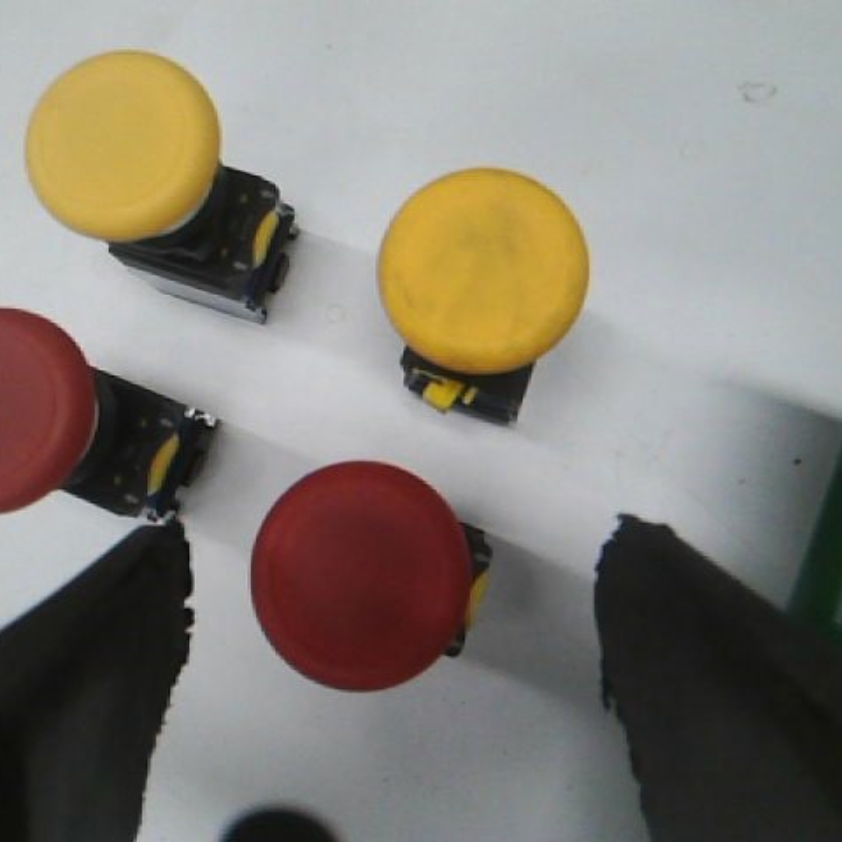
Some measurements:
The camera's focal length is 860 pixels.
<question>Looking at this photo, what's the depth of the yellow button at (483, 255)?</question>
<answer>15.5 cm</answer>
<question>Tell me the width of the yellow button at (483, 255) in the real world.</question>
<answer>3.8 cm</answer>
